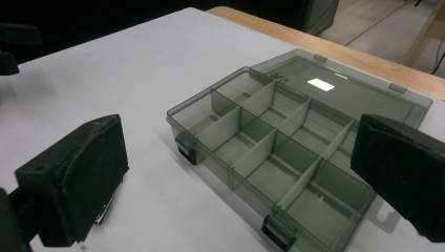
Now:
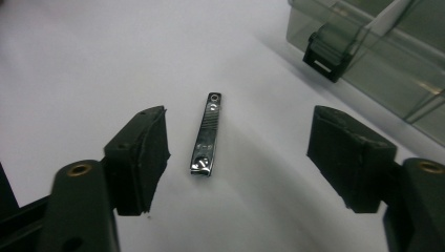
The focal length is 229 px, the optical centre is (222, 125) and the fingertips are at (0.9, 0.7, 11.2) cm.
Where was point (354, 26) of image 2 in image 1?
[190, 135]
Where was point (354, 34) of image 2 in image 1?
[192, 139]
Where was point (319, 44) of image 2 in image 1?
[180, 143]
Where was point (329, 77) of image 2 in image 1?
[190, 162]
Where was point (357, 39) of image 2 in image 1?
[194, 141]
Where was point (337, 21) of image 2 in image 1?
[185, 132]
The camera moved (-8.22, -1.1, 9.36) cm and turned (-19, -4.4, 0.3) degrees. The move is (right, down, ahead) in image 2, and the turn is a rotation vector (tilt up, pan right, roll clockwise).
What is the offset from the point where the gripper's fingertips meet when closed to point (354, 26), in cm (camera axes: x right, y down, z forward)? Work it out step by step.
Same point in image 1: (190, 135)
Lens distortion: small
With the camera's turn undone = (190, 135) rotated by (19, 4.4, -0.3) degrees = (207, 57)
Shift in x = 207 − 354 = -147 px
Pixels from centre = 207 − 222 = -15 px
Depth = (focal length × move right − pixels from centre × move ahead) ÷ shift = (229 × (-8.22) − (-15) × 9.36) ÷ (-147) = (-1882.38 − (-140.4)) ÷ (-147) = -1741.98 ÷ (-147) = 11.9 cm
Right of the camera = (x − centre x) × depth ÷ focal length = (354 − 222) × 11.9 ÷ 229 = 6.9 cm
Down from the camera = (y − centre y) × depth ÷ focal length = (26 − 125) × 11.9 ÷ 229 = -5.1 cm
From the fingertips = (right, down, depth) − fingertips = (6.9, -5.1, 11.9) − (0.9, 0.7, 11.2) = (6.0, -5.8, 0.7) cm
Would the fingertips close on that exact spot? no
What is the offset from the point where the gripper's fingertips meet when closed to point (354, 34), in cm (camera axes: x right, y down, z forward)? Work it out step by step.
Same point in image 1: (192, 139)
Lens distortion: small
With the camera's turn undone = (192, 139) rotated by (19, 4.4, -0.3) degrees = (209, 62)
Shift in x = 209 − 354 = -145 px
Pixels from centre = 209 − 222 = -13 px
Depth = (focal length × move right − pixels from centre × move ahead) ÷ shift = (229 × (-8.22) − (-13) × 9.36) ÷ (-145) = (-1882.38 − (-121.68)) ÷ (-145) = -1760.7 ÷ (-145) = 12.1 cm
Right of the camera ≈ 7.1 cm
Down from the camera ≈ -4.9 cm
From the fingertips = (right, down, depth) − fingertips = (7.1, -4.9, 12.1) − (0.9, 0.7, 11.2) = (6.2, -5.6, 0.9) cm
Would the fingertips close on that exact spot? no
